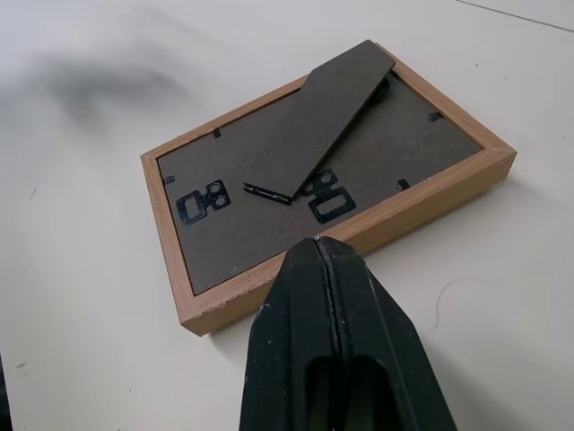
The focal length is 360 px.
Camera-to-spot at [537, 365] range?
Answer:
128 millimetres
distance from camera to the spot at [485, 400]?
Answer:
126 millimetres
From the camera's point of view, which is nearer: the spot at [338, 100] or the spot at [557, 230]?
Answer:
the spot at [557, 230]
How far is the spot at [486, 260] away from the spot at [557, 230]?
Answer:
34 millimetres
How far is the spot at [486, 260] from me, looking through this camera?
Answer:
153 millimetres
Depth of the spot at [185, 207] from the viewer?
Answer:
178 millimetres
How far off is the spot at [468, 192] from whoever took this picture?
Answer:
160 millimetres
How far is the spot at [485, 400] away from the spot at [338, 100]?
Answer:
147 millimetres
